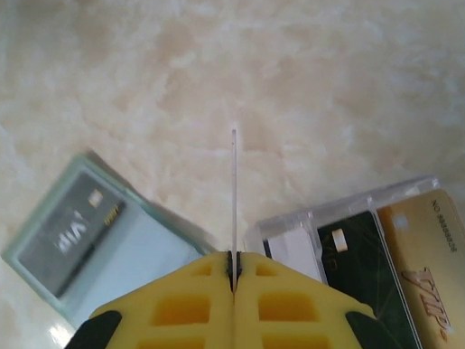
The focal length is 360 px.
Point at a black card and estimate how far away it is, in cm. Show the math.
Position in the image: (55, 256)
Endpoints: (38, 278), (105, 187)
Size in the image = sqrt((105 - 38)^2 + (278 - 187)^2) = 113 px
Physical size ≈ 8.6 cm
Depth = focal length * physical size / size in the image = 360 * 8.6 / 113 = 27.4 cm
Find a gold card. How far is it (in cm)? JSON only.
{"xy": [454, 311], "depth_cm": 16.0}
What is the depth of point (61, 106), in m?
0.34
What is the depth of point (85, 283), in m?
0.26
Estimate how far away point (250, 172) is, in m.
0.27
